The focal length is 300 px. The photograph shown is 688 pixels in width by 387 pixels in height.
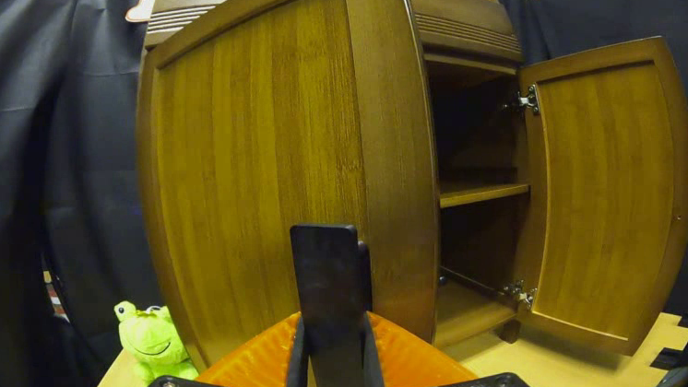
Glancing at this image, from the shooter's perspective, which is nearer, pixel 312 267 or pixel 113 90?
pixel 312 267

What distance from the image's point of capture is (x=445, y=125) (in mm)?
614

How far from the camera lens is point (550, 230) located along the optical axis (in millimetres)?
380

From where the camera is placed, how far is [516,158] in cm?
43.6

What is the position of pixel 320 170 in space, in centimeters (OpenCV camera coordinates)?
(-1.2, -1.4, 15.5)

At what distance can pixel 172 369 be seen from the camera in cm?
33.8

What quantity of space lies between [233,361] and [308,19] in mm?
199

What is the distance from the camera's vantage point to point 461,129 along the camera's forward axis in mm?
567

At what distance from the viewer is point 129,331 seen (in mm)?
319

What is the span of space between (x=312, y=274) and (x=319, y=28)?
0.149m

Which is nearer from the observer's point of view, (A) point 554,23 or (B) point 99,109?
(B) point 99,109

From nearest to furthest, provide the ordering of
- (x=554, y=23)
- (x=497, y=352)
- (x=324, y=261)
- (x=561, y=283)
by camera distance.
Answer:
(x=324, y=261), (x=561, y=283), (x=497, y=352), (x=554, y=23)

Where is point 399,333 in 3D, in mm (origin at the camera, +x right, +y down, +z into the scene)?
(24, 68, 113)

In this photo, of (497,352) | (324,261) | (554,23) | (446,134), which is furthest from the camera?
(554,23)

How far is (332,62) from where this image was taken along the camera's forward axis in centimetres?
14.6

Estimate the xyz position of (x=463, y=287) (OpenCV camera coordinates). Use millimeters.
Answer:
(285, 254, 631)

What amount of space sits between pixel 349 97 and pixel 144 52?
0.266m

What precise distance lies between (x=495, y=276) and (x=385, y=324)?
52.3 centimetres

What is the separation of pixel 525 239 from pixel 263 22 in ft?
1.685

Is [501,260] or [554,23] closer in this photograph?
[501,260]

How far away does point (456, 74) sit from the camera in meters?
0.410

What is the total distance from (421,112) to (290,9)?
0.114m

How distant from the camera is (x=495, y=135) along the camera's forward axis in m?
0.478
